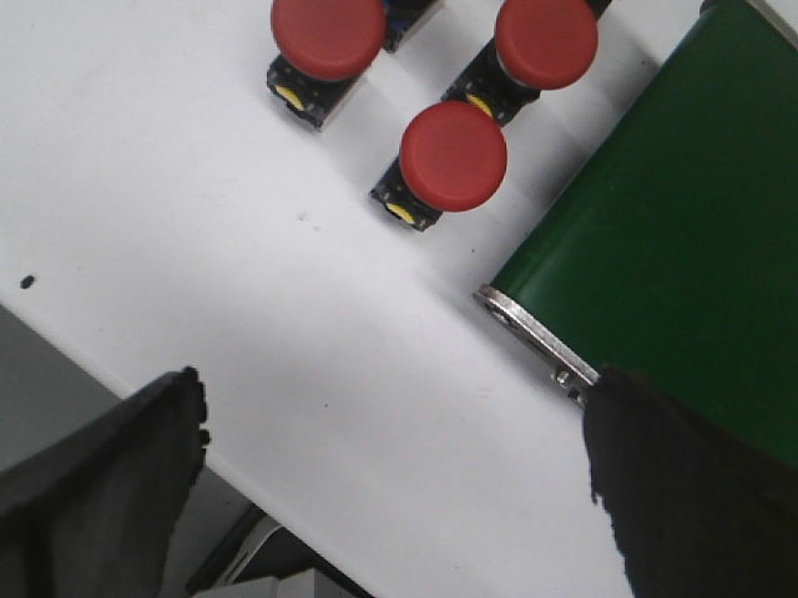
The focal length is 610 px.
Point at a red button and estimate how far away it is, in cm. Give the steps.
Location: (331, 37)
Endpoints: (276, 40), (382, 40)
Span in the image = 382 − 276 = 106 px
Real span ≈ 3.5 cm
Distance from the camera = focal length × real span / span in the image = 610 × 3.5 / 106 = 20.1 cm
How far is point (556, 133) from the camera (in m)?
0.297
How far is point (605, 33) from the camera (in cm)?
30.3
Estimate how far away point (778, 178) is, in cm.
23.9
